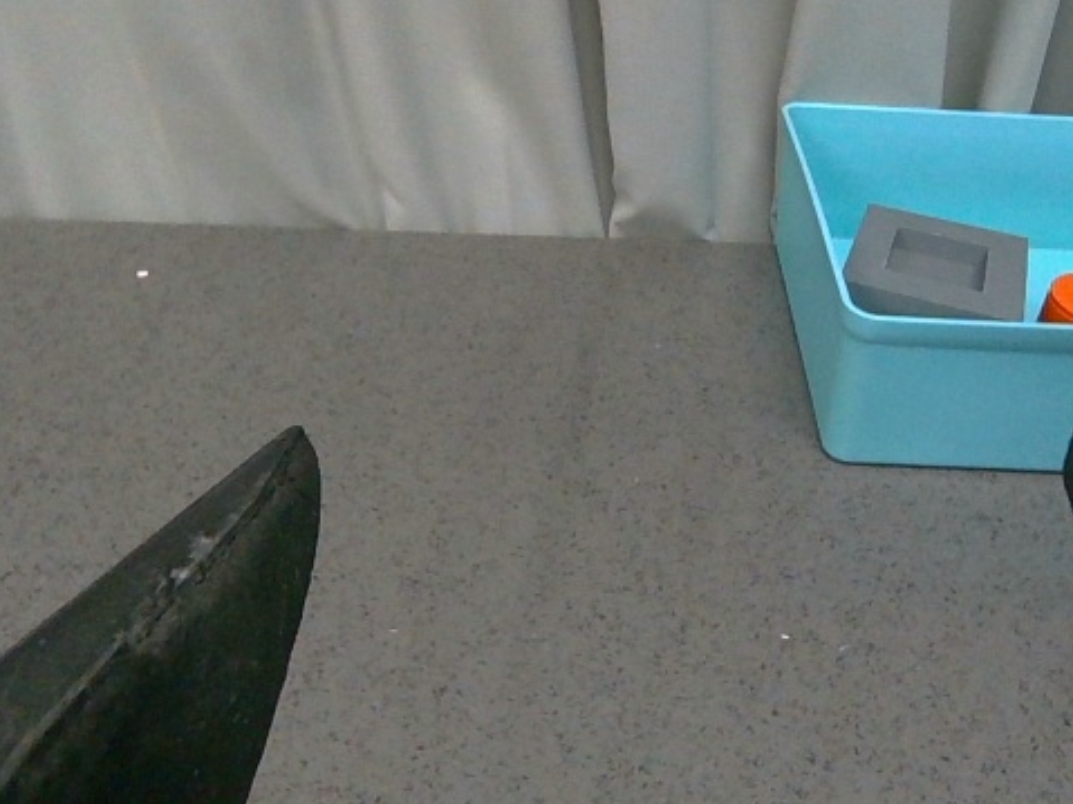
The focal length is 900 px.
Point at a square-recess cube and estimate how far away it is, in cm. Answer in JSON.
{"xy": [915, 265], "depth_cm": 48.5}
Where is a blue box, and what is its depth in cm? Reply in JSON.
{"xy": [908, 388], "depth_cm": 42.8}
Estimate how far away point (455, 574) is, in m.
0.406
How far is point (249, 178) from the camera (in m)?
0.631
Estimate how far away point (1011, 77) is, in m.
0.590
